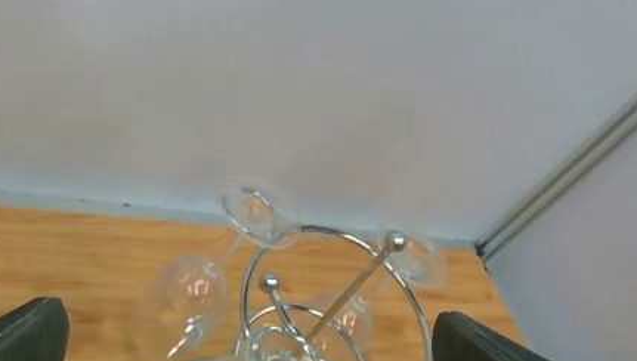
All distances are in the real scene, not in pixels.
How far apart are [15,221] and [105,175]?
11.3cm

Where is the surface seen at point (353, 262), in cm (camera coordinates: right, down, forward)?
(4.6, 11.2, 87.1)

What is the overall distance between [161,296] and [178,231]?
0.762 feet

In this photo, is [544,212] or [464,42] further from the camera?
[544,212]

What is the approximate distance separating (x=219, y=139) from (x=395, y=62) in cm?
21.2

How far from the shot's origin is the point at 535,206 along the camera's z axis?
1035mm

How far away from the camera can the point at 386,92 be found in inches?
29.98

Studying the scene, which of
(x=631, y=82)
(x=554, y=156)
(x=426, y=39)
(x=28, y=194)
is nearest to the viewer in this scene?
(x=28, y=194)

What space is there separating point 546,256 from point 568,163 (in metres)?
0.147

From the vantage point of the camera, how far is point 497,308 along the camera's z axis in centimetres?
97.2

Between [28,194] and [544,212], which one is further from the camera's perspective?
[544,212]

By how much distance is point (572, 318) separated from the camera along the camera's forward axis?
0.975 metres

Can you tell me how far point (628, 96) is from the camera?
930 millimetres

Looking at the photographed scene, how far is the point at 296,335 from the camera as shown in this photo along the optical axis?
37.6cm

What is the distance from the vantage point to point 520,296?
41.35 inches

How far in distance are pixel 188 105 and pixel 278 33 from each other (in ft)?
0.394

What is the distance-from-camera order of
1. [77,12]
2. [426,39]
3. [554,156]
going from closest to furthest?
[77,12] < [426,39] < [554,156]

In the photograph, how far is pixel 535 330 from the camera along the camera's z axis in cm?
102.3

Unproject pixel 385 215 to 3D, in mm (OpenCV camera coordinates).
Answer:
(95, 53, 952)

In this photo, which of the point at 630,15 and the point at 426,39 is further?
the point at 630,15

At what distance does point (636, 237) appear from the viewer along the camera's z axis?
36.28 inches

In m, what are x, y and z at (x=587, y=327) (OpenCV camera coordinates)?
(0.389, 0.216, 0.957)

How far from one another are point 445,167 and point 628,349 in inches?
13.93
